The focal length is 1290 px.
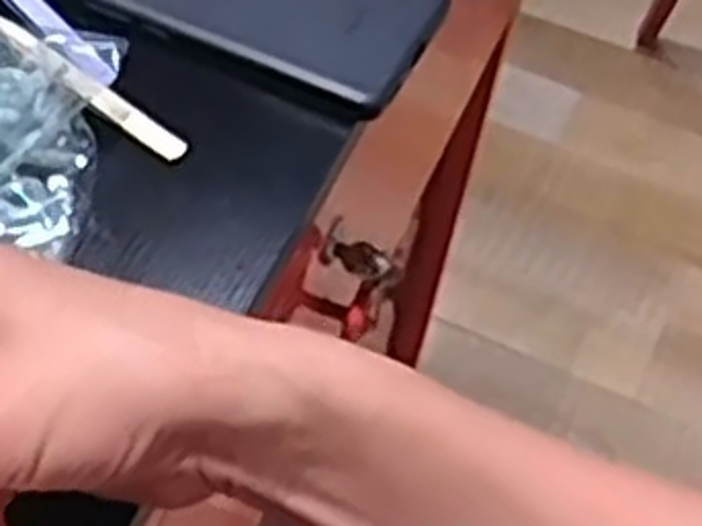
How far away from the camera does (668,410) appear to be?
1.308 m

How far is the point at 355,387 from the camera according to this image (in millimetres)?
331

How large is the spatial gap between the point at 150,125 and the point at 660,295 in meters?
1.000

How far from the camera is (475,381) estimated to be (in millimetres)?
1300

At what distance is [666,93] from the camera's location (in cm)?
152.4

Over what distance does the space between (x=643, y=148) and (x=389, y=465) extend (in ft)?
3.915

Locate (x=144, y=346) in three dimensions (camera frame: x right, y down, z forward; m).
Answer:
(-0.051, 0.021, 0.315)

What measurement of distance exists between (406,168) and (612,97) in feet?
0.791

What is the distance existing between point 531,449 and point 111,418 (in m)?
0.111

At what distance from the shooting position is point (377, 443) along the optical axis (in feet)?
1.084

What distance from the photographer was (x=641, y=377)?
1.321 metres

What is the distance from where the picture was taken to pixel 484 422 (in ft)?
1.132

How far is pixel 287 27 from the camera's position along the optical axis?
0.485 m

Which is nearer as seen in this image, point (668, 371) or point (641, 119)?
point (668, 371)

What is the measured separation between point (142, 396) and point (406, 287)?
724mm

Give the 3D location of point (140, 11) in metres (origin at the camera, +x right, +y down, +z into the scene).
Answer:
(-0.081, -0.097, 0.487)

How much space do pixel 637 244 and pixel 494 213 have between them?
0.494ft

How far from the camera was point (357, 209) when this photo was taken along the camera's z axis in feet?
5.024

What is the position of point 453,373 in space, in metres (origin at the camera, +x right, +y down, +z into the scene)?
(0.097, 0.108, 1.293)
